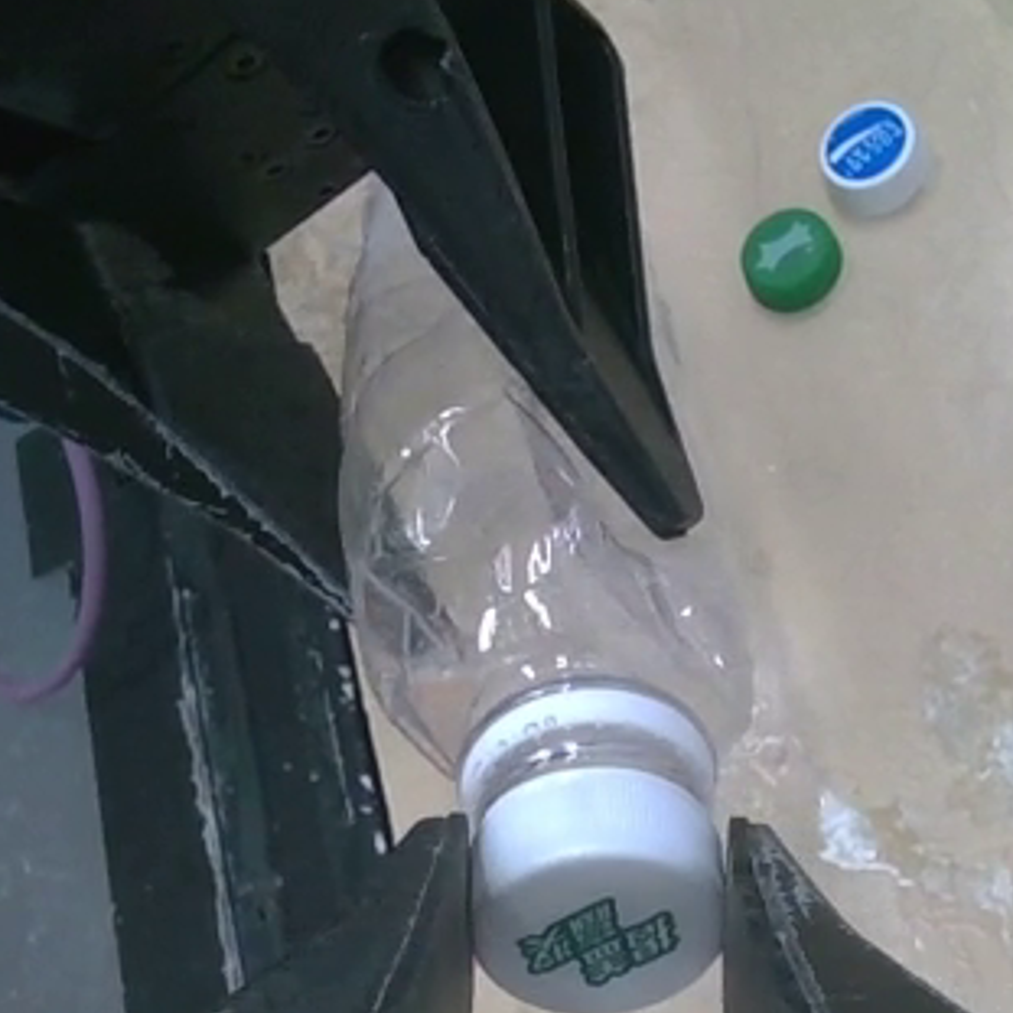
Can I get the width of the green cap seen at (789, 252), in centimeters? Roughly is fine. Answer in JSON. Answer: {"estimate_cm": 3}
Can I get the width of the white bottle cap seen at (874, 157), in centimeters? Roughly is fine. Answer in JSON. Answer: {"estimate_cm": 3}
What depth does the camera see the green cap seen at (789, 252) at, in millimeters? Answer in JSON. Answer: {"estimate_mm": 386}
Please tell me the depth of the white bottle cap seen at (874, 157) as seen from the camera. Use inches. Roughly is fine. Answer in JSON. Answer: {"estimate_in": 15}
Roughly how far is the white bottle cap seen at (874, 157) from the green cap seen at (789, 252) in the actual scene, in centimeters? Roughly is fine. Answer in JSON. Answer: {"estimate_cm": 4}
